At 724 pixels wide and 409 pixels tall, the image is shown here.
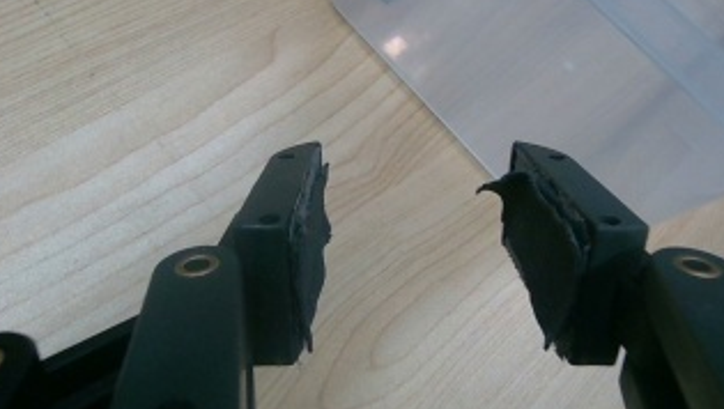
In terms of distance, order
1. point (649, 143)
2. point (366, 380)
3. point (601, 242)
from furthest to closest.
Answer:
1. point (366, 380)
2. point (649, 143)
3. point (601, 242)

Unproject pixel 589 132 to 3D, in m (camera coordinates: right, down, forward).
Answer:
(0.072, -0.023, 0.154)

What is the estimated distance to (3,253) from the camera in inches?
6.37

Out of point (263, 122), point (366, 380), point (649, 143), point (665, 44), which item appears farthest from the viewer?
point (263, 122)

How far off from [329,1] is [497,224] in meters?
0.123

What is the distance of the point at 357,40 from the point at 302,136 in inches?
2.16

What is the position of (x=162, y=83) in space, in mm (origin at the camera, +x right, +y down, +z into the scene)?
(-77, -47, 193)

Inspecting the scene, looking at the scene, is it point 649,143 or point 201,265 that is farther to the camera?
point 649,143

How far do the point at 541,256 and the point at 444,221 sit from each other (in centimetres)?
10.0

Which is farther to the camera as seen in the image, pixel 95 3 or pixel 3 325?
pixel 95 3

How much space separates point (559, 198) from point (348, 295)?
10.2 cm

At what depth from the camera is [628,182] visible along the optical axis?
158 mm

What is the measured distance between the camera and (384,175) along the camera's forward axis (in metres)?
0.195

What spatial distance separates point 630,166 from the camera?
15.2cm

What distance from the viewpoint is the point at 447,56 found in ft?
0.596

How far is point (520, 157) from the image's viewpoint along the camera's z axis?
0.107 m

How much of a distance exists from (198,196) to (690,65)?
15.3cm

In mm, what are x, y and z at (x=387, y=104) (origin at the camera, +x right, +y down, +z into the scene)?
(11, -42, 207)

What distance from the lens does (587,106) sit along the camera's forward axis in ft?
0.486

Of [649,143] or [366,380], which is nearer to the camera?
[649,143]

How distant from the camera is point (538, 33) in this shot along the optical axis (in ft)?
0.476

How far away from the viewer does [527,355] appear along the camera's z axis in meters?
0.178

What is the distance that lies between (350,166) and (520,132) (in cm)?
6.5
